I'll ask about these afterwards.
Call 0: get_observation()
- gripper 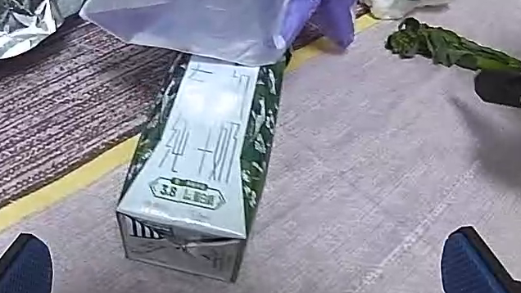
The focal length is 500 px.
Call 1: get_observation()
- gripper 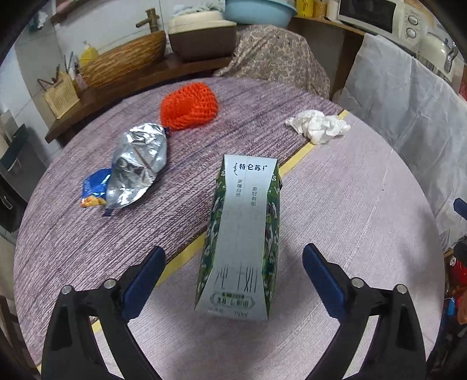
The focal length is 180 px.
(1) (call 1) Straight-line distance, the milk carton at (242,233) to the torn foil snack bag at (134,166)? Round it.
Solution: 12 cm.
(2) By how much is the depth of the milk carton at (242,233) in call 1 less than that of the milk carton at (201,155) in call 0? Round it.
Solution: 7 cm.
